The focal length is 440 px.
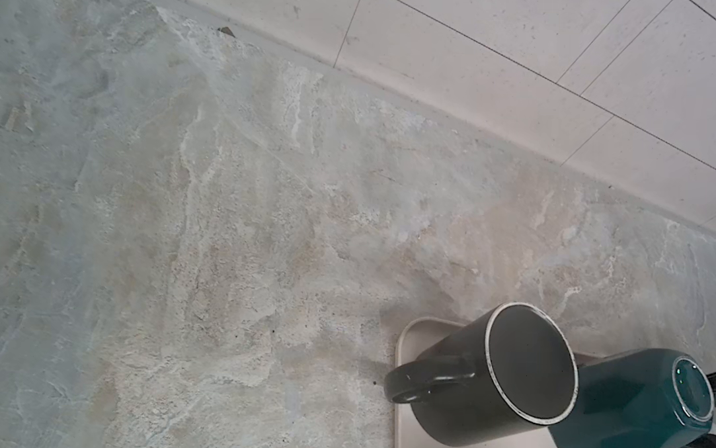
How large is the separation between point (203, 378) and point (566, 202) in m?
0.47

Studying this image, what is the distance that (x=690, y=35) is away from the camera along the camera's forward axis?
47.8 cm

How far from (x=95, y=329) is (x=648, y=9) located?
0.55m

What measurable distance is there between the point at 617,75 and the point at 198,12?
443 mm

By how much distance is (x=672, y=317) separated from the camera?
53.1 cm

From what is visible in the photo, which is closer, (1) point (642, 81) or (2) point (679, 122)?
(1) point (642, 81)

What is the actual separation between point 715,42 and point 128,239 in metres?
0.59

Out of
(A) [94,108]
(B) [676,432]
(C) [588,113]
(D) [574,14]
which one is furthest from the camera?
(C) [588,113]

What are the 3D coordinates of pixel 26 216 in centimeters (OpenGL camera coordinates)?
(-20.8, 0.1, -30.0)

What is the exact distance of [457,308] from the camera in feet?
1.31

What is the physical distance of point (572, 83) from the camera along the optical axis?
52.8cm

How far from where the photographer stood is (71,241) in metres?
0.30

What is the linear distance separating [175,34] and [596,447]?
49.1 cm

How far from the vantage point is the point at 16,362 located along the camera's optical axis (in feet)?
0.84

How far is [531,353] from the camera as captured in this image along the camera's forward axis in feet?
0.92

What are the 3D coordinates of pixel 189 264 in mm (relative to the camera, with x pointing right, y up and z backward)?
(-119, -30, -324)

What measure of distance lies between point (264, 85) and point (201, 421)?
0.28m

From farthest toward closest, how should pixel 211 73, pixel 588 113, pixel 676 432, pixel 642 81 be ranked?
pixel 588 113
pixel 642 81
pixel 211 73
pixel 676 432

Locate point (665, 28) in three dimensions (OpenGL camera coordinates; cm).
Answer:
(31.7, 18.3, -47.3)

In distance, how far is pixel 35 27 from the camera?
374 mm

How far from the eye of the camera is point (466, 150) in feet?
1.70

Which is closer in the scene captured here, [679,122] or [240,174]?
[240,174]

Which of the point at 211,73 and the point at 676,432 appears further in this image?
the point at 211,73
